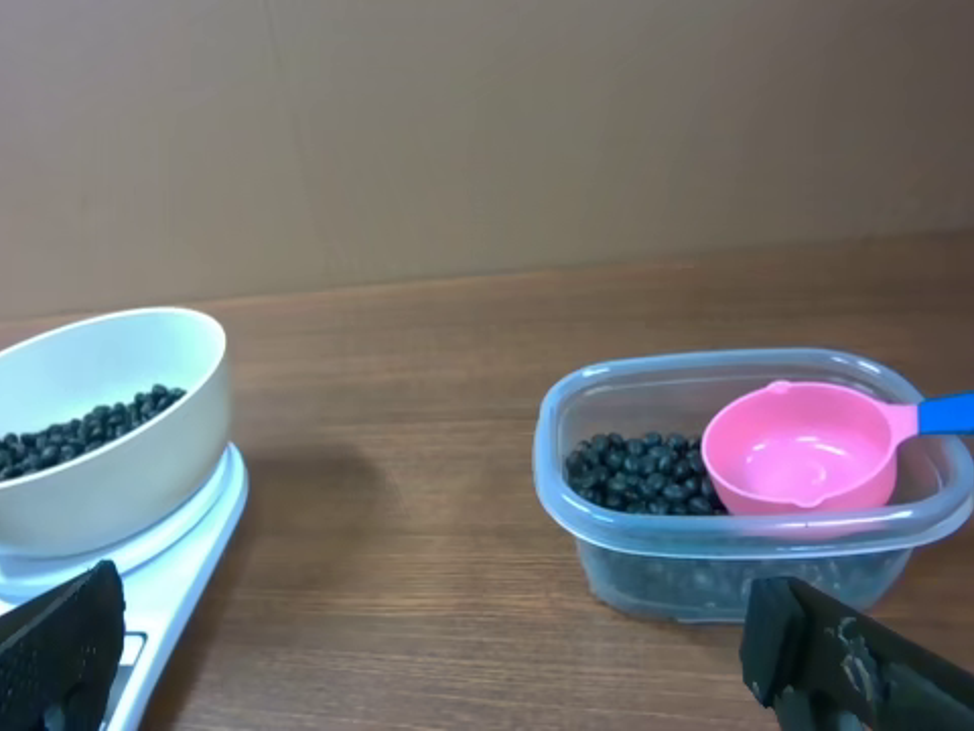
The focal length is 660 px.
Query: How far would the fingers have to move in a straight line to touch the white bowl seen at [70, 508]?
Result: 9.9 inches in a straight line.
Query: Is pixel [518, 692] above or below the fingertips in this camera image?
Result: Pixel [518, 692] appears below the fingertips in the camera image.
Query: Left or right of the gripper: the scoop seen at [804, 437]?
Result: Easy: right.
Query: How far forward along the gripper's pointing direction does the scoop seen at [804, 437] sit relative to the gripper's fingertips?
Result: It's 7.3 inches.
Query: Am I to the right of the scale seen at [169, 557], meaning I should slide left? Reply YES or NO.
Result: YES
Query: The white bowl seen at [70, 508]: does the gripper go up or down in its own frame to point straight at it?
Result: Move the gripper down.
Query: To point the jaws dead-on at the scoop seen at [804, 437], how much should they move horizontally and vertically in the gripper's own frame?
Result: It's 6.4 inches to the right and 3.2 inches down in the gripper's frame.
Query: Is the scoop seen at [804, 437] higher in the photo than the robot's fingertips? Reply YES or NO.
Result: YES.
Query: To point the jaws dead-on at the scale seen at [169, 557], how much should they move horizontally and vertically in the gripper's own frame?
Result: The alignment correction needed for the scale seen at [169, 557] in the gripper's own frame is 5.5 inches to the left and 6.1 inches down.
